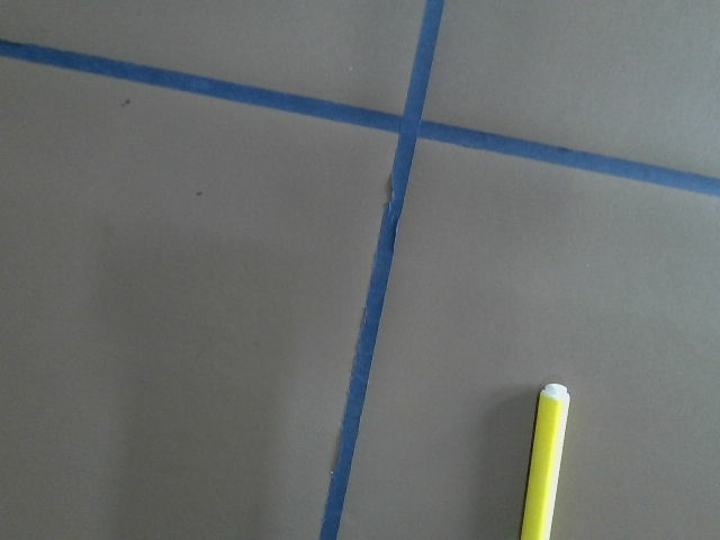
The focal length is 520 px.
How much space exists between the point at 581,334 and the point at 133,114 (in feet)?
0.932

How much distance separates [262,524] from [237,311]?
0.126 meters

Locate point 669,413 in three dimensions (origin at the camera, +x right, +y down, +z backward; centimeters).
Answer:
(18.0, 8.5, -30.3)

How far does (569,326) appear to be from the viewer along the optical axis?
0.300m

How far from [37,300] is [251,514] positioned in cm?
17.3

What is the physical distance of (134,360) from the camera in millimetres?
298

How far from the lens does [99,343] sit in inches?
11.70

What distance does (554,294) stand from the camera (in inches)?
11.78

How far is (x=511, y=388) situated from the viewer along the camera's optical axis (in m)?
0.301

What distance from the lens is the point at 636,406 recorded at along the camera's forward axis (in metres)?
0.302

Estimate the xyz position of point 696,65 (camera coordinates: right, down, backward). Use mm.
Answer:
(191, -115, -295)

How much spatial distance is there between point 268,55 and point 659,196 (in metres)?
0.237

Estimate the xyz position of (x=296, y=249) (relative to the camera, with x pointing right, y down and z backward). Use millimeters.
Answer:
(-37, -11, -296)

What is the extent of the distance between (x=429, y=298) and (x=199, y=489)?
173mm

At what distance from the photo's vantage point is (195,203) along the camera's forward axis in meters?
0.295

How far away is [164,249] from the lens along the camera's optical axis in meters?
0.295

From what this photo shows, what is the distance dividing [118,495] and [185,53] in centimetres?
25.6

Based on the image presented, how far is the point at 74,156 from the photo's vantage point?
0.960 ft
